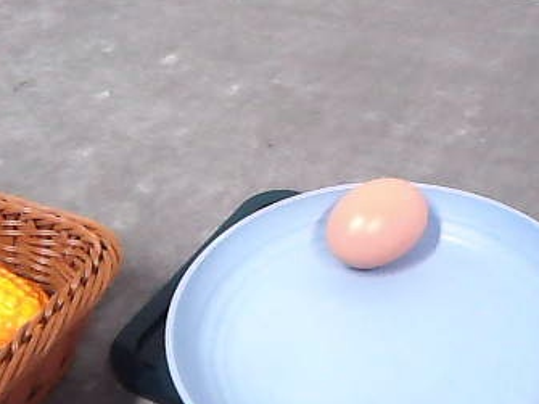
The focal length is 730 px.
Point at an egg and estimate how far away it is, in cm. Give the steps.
Pixel: (378, 221)
Endpoints: (340, 259), (414, 185)
Apparent span = √((414 - 340)² + (259 - 185)²) = 105 px
Actual span ≈ 5.4 cm
Distance = focal length × actual span / apparent span = 730 × 5.4 / 105 = 37.5 cm
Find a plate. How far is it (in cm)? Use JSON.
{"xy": [452, 362], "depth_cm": 33.4}
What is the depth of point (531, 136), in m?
0.480
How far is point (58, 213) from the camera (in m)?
0.350
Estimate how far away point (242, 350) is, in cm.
34.5
